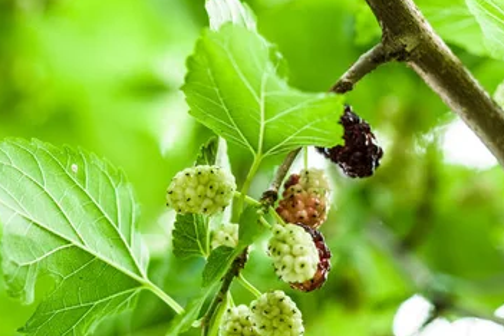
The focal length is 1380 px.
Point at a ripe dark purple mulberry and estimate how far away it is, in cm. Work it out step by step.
Pixel: (355, 147)
Edge pixels: (348, 106), (359, 177)
Apparent size = sqrt((359 - 348)**2 + (177 - 106)**2) = 72 px
Actual size ~ 1.6 cm
Distance = focal length * actual size / apparent size = 1380 * 1.6 / 72 = 30.7 cm
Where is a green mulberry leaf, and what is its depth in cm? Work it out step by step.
Pixel: (62, 234)
Edge pixels: (16, 140), (99, 320)
Apparent size = sqrt((99 - 16)**2 + (320 - 140)**2) = 198 px
Actual size ~ 4.4 cm
Distance = focal length * actual size / apparent size = 1380 * 4.4 / 198 = 30.7 cm
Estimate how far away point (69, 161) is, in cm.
30.1
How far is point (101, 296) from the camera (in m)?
0.31
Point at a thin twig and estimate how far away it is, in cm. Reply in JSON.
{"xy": [460, 309], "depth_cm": 45.5}
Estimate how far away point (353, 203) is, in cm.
54.4
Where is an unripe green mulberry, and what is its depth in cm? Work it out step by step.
Pixel: (201, 190)
Edge pixels: (167, 196), (234, 184)
Apparent size = sqrt((234 - 167)**2 + (196 - 184)**2) = 68 px
Actual size ~ 1.4 cm
Distance = focal length * actual size / apparent size = 1380 * 1.4 / 68 = 28.4 cm
